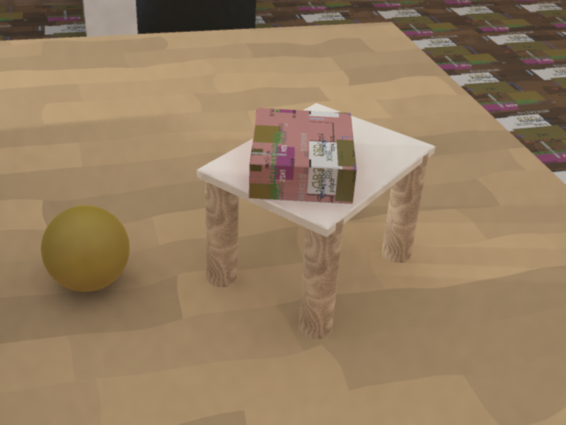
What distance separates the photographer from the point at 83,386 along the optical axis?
51.8cm

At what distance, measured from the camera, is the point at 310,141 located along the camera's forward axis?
0.544m

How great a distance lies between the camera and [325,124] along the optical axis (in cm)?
56.7

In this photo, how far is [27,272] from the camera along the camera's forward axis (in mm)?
617

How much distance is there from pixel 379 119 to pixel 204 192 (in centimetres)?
25.4

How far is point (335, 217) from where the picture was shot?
1.691 ft

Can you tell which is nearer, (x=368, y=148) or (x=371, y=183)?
(x=371, y=183)

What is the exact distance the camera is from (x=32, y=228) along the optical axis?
0.667 metres

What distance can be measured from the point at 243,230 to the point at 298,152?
0.168 meters

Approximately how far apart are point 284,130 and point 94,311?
0.655 feet

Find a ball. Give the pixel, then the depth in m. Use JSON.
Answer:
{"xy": [85, 248], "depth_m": 0.559}

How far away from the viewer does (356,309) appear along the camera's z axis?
59.8 centimetres

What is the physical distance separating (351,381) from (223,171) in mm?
176

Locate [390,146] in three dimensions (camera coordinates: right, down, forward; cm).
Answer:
(8.5, -5.2, 60.3)

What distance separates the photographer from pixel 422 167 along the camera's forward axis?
60.2cm

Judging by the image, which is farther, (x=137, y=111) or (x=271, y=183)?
(x=137, y=111)

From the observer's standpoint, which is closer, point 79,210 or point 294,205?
point 294,205

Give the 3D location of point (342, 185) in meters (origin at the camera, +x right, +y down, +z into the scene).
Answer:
(0.040, -0.018, 0.522)
